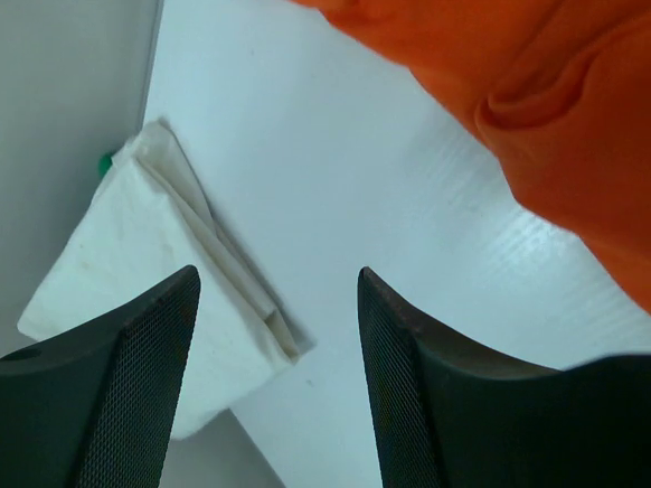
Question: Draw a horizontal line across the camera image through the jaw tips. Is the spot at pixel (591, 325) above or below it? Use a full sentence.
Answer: The spot at pixel (591, 325) appears below the jaw tips in the camera image.

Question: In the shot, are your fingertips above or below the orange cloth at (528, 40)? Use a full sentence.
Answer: In the shot, the fingertips are below the orange cloth at (528, 40).

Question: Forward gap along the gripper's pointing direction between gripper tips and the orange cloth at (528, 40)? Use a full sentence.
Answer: The gripper's remaining advance to be level with the orange cloth is 8.8 cm.

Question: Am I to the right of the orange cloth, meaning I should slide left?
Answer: no

